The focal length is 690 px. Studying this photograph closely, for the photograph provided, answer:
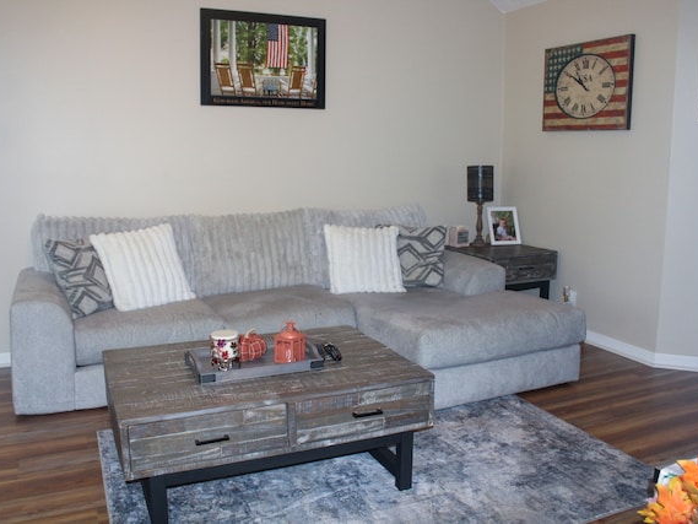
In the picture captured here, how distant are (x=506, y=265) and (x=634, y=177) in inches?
37.5

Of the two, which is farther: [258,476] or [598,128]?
[598,128]

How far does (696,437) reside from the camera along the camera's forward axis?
123 inches

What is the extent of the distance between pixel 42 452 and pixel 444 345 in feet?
6.06

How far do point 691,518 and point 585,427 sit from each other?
2.20 m

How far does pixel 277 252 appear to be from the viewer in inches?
165

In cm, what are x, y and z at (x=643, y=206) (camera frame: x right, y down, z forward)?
(176, -33, 413)

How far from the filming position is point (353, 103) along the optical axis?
4696 mm

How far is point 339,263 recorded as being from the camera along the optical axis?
13.5ft

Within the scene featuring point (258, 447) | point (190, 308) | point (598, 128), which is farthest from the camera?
point (598, 128)

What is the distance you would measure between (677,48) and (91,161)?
3428 millimetres

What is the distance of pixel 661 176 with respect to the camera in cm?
400

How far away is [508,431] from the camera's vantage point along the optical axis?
317 centimetres

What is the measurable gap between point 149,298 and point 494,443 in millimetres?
1910

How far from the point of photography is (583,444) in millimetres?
3030

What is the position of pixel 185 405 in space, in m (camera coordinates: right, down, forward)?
(-0.54, 0.48, 2.28)

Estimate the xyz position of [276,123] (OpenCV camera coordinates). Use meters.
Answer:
(-0.47, -0.91, 4.48)

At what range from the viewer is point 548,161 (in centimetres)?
483

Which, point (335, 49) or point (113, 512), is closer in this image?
point (113, 512)

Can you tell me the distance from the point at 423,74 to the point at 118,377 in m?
3.25

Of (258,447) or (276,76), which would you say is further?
(276,76)

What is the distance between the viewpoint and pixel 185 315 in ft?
11.3

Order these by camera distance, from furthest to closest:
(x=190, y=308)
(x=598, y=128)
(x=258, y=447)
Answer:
(x=598, y=128) → (x=190, y=308) → (x=258, y=447)
